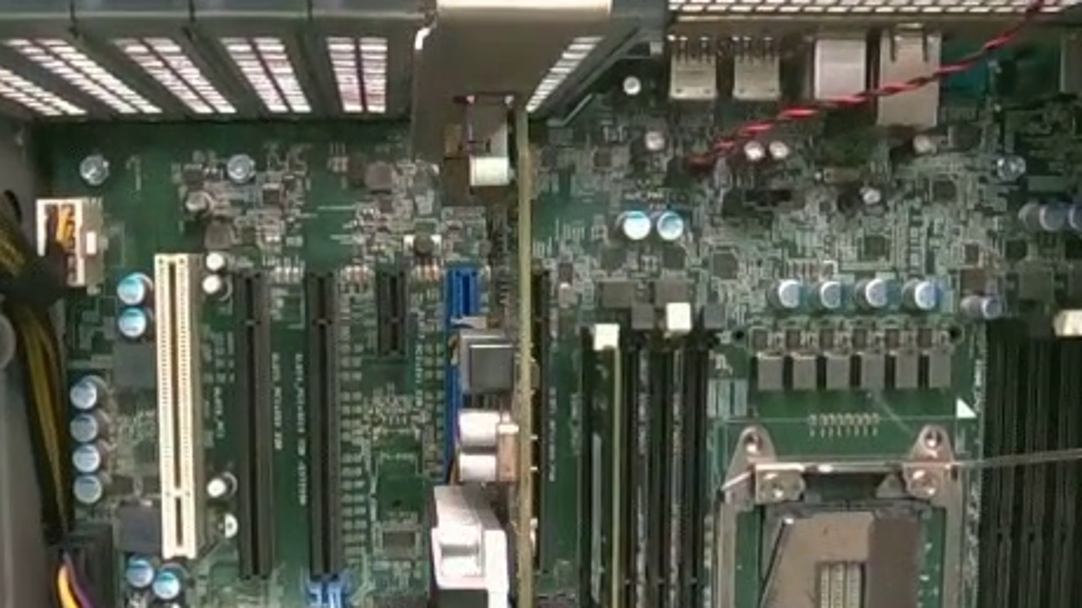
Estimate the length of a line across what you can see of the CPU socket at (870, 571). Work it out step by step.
True size ≈ 7.7 cm
Endpoints: (714, 571), (961, 571)
Size in the image = 961 - 714 = 247 px
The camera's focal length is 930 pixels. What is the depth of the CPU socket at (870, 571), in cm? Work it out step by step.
Depth = focal length * true size / size in the image = 930 * 7.7 / 247 = 29.0 cm
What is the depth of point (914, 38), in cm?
24.0
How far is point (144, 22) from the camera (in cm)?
16.1
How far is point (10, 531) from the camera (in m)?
0.24
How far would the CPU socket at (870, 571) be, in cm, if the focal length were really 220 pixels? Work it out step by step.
Depth = focal length * true size / size in the image = 220 * 7.7 / 247 = 6.9 cm
